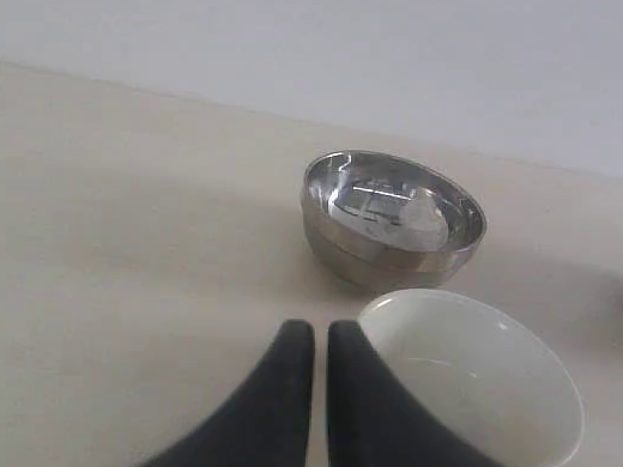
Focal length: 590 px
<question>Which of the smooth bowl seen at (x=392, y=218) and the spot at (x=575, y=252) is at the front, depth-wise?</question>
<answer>the smooth bowl seen at (x=392, y=218)</answer>
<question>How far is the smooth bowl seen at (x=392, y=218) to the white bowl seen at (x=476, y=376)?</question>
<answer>5 in</answer>
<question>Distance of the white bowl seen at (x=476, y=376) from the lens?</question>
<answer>15 in</answer>
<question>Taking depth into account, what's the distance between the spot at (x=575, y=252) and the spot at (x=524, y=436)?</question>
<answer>10 in</answer>
